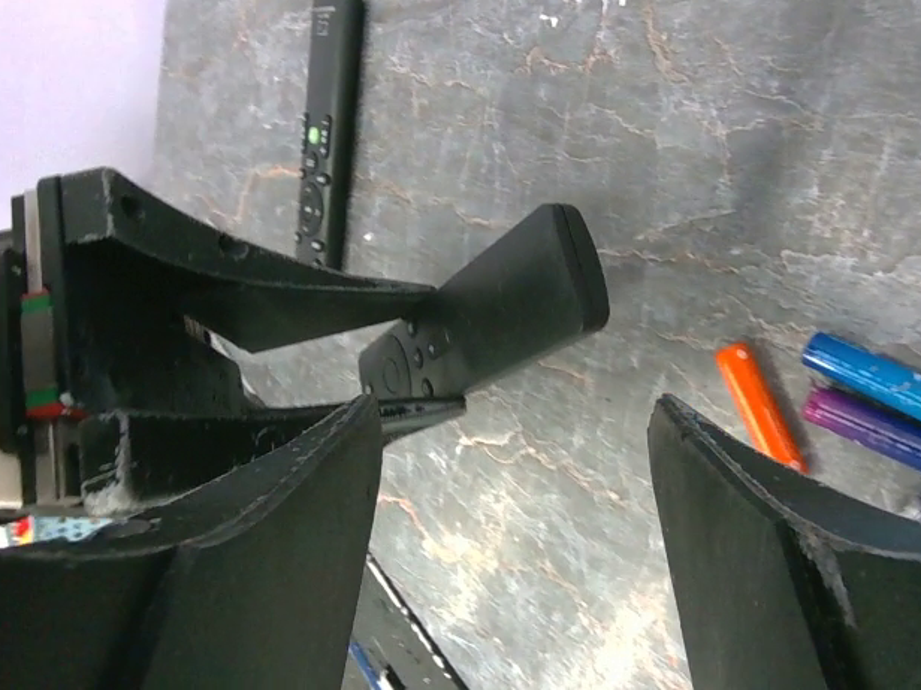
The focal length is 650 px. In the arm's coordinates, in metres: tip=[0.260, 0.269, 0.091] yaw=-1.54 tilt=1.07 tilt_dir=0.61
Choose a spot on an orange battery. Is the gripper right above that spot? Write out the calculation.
Orange battery: pixel (746, 384)
Spot straight below the gripper: (698, 374)
Offset right in the image ≈ 0.021 m
Offset up in the image ≈ 0.000 m
Image right, in the arm's axes = (cos(yaw), sin(yaw)) = (cos(-1.54), sin(-1.54)) = (0.031, -1.000)
Image up, in the arm's axes = (-sin(yaw), cos(yaw)) = (1.000, 0.031)
Move = offset right × image right + offset up × image up = 0.021 × (0.031, -1.000) + 0.000 × (1.000, 0.031) = (0.001, -0.021) m
Goal = tip + move = (0.260, 0.269) + (0.001, -0.021) = (0.261, 0.248) m
Length of the move = √(0.001² + (-0.021)²) = 0.021 m
Lined up (within 0.02 m)? 0.021 ≥ 0.02, so no
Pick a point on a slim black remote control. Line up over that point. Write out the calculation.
Slim black remote control: pixel (337, 6)
Spot straight below the gripper: (698, 374)
Offset right in the image ≈ -0.197 m
Offset up in the image ≈ 0.172 m
Image right, in the arm's axes = (cos(yaw), sin(yaw)) = (cos(-1.54), sin(-1.54)) = (0.031, -1.000)
Image up, in the arm's axes = (-sin(yaw), cos(yaw)) = (1.000, 0.031)
Move = offset right × image right + offset up × image up = -0.197 × (0.031, -1.000) + 0.172 × (1.000, 0.031) = (0.166, 0.202) m
Goal = tip + move = (0.260, 0.269) + (0.166, 0.202) = (0.426, 0.471) m
Length of the move = √(0.166² + 0.202²) = 0.261 m
Lined up already (within 0.02 m)? 0.261 ≥ 0.02, so no
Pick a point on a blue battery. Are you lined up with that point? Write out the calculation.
Blue battery: pixel (866, 372)
Spot straight below the gripper: (698, 374)
Offset right in the image ≈ 0.053 m
Offset up in the image ≈ 0.006 m
Image right, in the arm's axes = (cos(yaw), sin(yaw)) = (cos(-1.54), sin(-1.54)) = (0.031, -1.000)
Image up, in the arm's axes = (-sin(yaw), cos(yaw)) = (1.000, 0.031)
Move = offset right × image right + offset up × image up = 0.053 × (0.031, -1.000) + 0.006 × (1.000, 0.031) = (0.008, -0.053) m
Goal = tip + move = (0.260, 0.269) + (0.008, -0.053) = (0.268, 0.216) m
Length of the move = √(0.008² + (-0.053)²) = 0.054 m
Lined up (within 0.02 m)? 0.054 ≥ 0.02, so no
